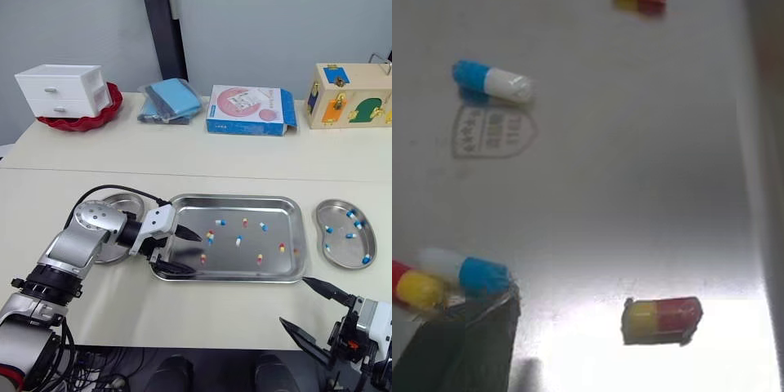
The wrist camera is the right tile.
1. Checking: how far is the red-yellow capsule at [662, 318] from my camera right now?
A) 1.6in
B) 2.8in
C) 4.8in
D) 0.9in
C)
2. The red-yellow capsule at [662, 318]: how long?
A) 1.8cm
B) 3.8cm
A)
